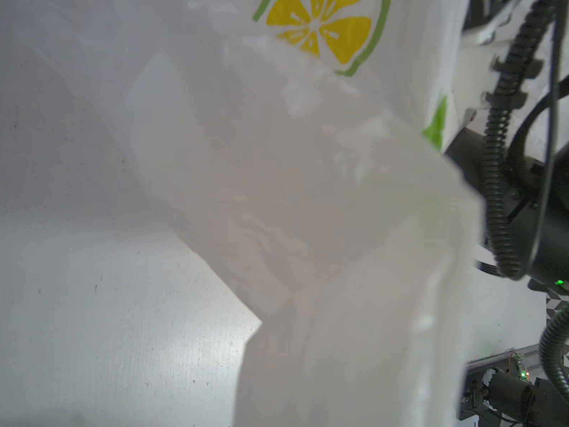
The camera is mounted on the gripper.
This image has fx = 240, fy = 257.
The distance between the lens and the spot at pixel (140, 333) is 24.4 centimeters.
From the camera's viewpoint, the farther of the spot at pixel (524, 323) and the spot at pixel (77, 266) is the spot at pixel (524, 323).
Seen from the camera, the spot at pixel (123, 211) lies at a depth of 24.7 centimeters.
The camera sees the spot at pixel (211, 328) at a depth of 27.0 centimeters.
The spot at pixel (143, 286) sits 24.8 centimeters from the camera.
